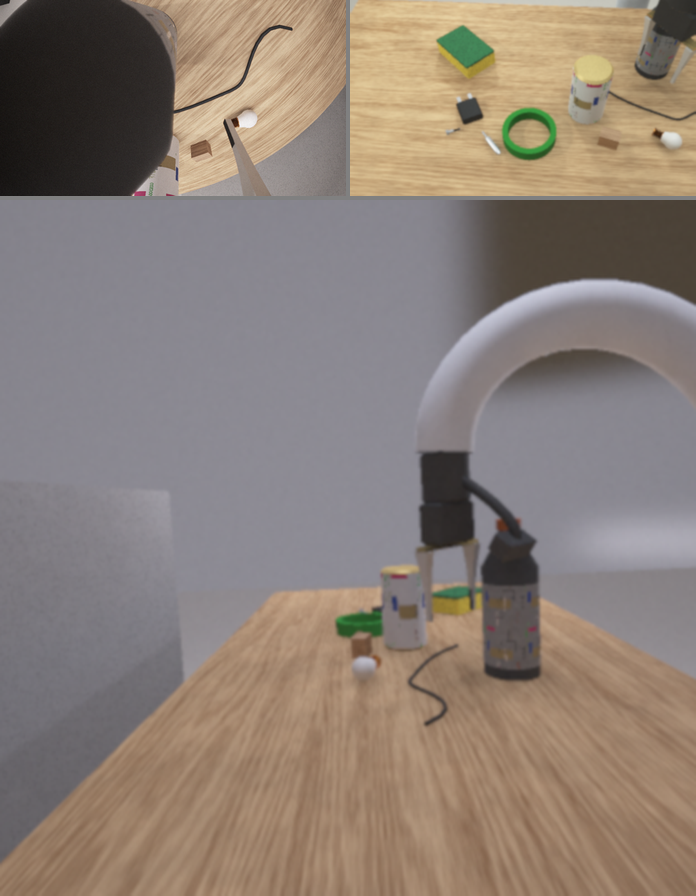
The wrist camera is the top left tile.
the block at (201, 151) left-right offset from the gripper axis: 4 cm to the right
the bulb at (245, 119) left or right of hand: Right
